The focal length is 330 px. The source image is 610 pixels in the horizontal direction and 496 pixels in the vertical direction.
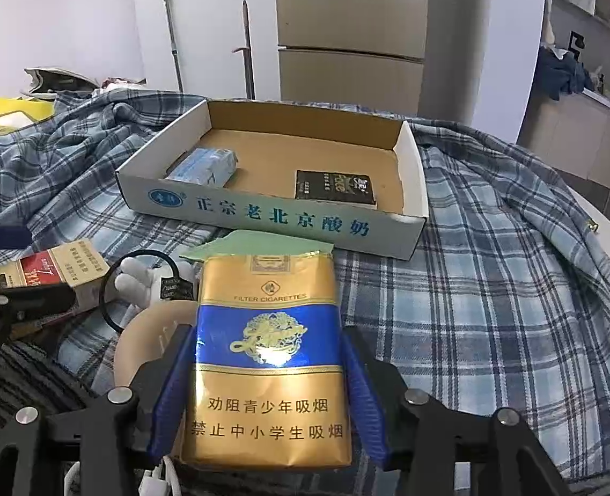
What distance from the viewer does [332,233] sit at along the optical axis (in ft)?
0.748

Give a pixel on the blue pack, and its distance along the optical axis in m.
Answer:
(205, 166), 0.262 m

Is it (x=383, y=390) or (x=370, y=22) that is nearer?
(x=383, y=390)

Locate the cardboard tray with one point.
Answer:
(408, 160)

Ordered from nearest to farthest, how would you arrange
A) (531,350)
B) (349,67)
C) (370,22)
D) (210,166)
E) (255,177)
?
(531,350), (210,166), (255,177), (370,22), (349,67)

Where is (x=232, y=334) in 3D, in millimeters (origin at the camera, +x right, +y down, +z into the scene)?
(-24, 29, 104)

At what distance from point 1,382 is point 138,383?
10.8 cm

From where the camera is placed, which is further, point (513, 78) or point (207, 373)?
point (513, 78)

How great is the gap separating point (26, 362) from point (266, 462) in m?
0.140

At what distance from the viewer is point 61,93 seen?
39.4 cm

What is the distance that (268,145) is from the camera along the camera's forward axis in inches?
13.84

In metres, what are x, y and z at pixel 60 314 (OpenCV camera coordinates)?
(-0.147, 0.041, 0.157)

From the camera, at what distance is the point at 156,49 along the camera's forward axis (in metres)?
1.483

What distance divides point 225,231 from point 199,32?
168.7cm

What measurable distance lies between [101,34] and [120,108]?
10.446 ft

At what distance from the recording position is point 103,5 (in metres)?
2.082

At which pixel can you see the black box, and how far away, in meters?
(335, 186), 0.260 meters

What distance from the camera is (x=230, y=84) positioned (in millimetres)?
1602

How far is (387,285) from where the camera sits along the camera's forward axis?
217mm

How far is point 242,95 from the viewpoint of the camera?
1.635m
